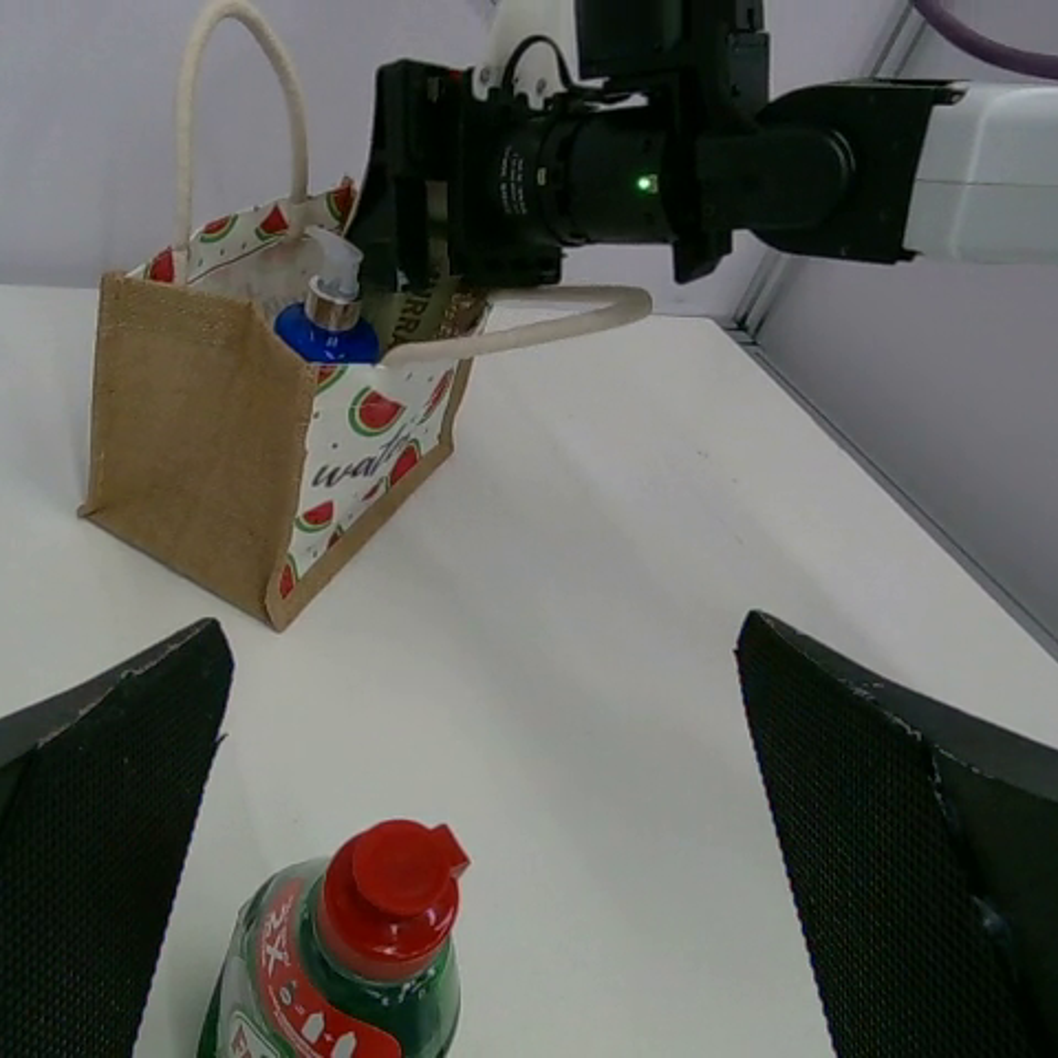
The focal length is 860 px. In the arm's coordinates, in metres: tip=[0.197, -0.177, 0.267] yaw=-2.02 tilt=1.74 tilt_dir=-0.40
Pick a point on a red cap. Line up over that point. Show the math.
Red cap: pixel (389, 898)
Going straight down, the gripper lands at: (405, 823)
Error right in the picture ≈ -0.002 m
Error up in the picture ≈ -0.018 m
Picture right, in the arm's axes = (cos(yaw), sin(yaw)) = (cos(-2.02), sin(-2.02)) = (-0.434, -0.901)
Picture up, in the arm's axes = (-sin(yaw), cos(yaw)) = (0.901, -0.434)
Move = error right × picture right + error up × picture up = -0.002 × (-0.434, -0.901) + (-0.018) × (0.901, -0.434) = (-0.015, 0.010) m
Target = tip + move = (0.197, -0.177) + (-0.015, 0.010) = (0.182, -0.167) m
Distance to move = √((-0.015)² + 0.010²) = 0.018 m
Lined up to begin with (within 0.02 m)? 0.018 < 0.02, so yes
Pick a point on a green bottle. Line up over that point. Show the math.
Green bottle: pixel (340, 964)
Going straight down, the gripper lands at: (405, 823)
Error right in the picture ≈ -0.008 m
Error up in the picture ≈ -0.023 m
Picture right, in the arm's axes = (cos(yaw), sin(yaw)) = (cos(-2.02), sin(-2.02)) = (-0.434, -0.901)
Picture up, in the arm's axes = (-sin(yaw), cos(yaw)) = (0.901, -0.434)
Move = error right × picture right + error up × picture up = -0.008 × (-0.434, -0.901) + (-0.023) × (0.901, -0.434) = (-0.017, 0.017) m
Target = tip + move = (0.197, -0.177) + (-0.017, 0.017) = (0.180, -0.160) m
Distance to move = √((-0.017)² + 0.017²) = 0.024 m
Lined up to begin with (within 0.02 m)? 0.024 ≥ 0.02, so no
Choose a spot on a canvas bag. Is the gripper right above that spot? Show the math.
Canvas bag: pixel (247, 463)
Going straight down, the gripper lands at: (405, 823)
Error right in the picture ≈ -0.075 m
Error up in the picture ≈ 0.245 m
Picture right, in the arm's axes = (cos(yaw), sin(yaw)) = (cos(-2.02), sin(-2.02)) = (-0.434, -0.901)
Picture up, in the arm's axes = (-sin(yaw), cos(yaw)) = (0.901, -0.434)
Move = error right × picture right + error up × picture up = -0.075 × (-0.434, -0.901) + 0.245 × (0.901, -0.434) = (0.253, -0.039) m
Target = tip + move = (0.197, -0.177) + (0.253, -0.039) = (0.450, -0.216) m
Distance to move = √(0.253² + (-0.039)²) = 0.256 m
Lined up (within 0.02 m)? 0.256 ≥ 0.02, so no
